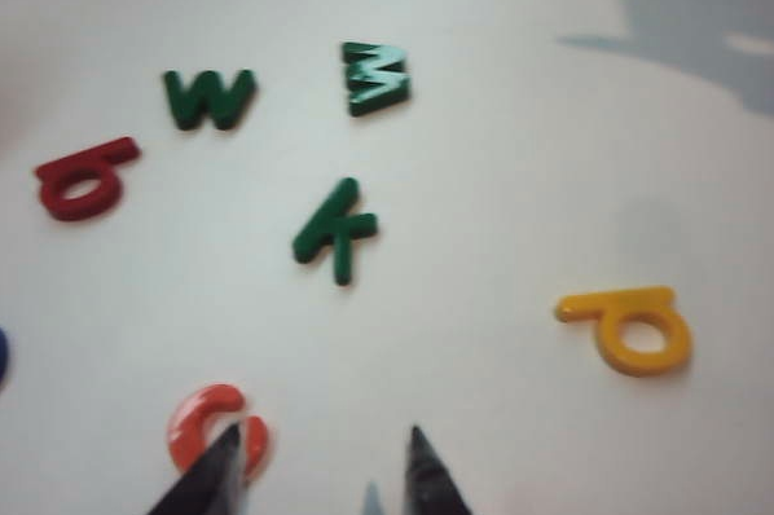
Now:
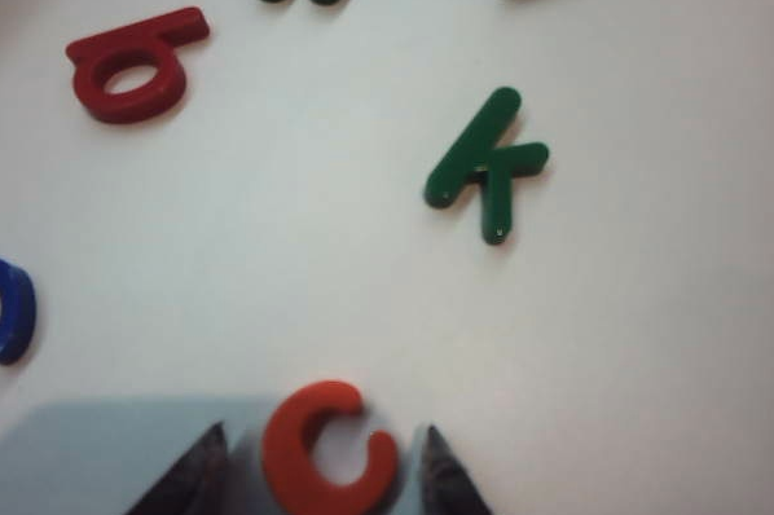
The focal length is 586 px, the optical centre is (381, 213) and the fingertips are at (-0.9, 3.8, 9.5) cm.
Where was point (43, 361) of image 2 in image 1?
[13, 390]
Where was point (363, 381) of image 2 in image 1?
[242, 383]
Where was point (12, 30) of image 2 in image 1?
out of view
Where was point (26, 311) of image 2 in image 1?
[0, 356]
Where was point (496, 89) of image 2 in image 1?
[341, 179]
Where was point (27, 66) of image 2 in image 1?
[6, 184]
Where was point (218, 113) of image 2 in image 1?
[144, 208]
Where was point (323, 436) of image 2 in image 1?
[211, 421]
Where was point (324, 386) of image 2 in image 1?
[214, 388]
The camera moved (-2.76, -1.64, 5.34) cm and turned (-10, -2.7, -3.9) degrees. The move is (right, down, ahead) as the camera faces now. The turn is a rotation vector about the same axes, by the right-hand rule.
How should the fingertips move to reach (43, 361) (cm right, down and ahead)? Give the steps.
In image 1: (13, 390)
Lens distortion: small
With the camera's turn undone = (13, 390) rotated by (10, 2.7, 3.9) degrees = (54, 257)
Disparity in y = 257 - 361 = -104 px
Pixels from centre = 257 - 213 = 44 px
Depth = (focal length * move down - pixels from centre * move ahead) / disparity = (586 * (-1.64) - 44 * 5.34) / (-104) = (-961.04 - 234.96) / (-104) = -1196 / (-104) = 11.5 cm
Right of the camera = (x - centre x) * depth / focal length = (43 - 381) * 11.5 / 586 = -6.6 cm
Down from the camera = (y - centre y) * depth / focal length = (361 - 213) * 11.5 / 586 = 2.9 cm
Offset = (right, down, depth) - fingertips = (-6.6, 2.9, 11.5) - (-0.9, 3.8, 9.5) = (-5.7, -0.9, 2.0) cm
If I closed now, would that point be between the fingertips? no
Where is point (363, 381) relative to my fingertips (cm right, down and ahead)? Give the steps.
In image 1: (242, 383)
Lens distortion: small
With the camera's turn undone = (242, 383) rotated by (10, 2.7, 3.9) degrees = (268, 267)
Disparity in y = 267 - 381 = -114 px
Pixels from centre = 267 - 213 = 54 px
Depth = (focal length * move down - pixels from centre * move ahead) / disparity = (586 * (-1.64) - 54 * 5.34) / (-114) = (-961.04 - 288.36) / (-114) = -1249.4 / (-114) = 11.0 cm
Right of the camera = (x - centre x) * depth / focal length = (363 - 381) * 11.0 / 586 = -0.3 cm
Down from the camera = (y - centre y) * depth / focal length = (381 - 213) * 11.0 / 586 = 3.2 cm
Offset = (right, down, depth) - fingertips = (-0.3, 3.2, 11.0) - (-0.9, 3.8, 9.5) = (0.6, -0.6, 1.5) cm
If I closed now, would that point be between the fingertips? no
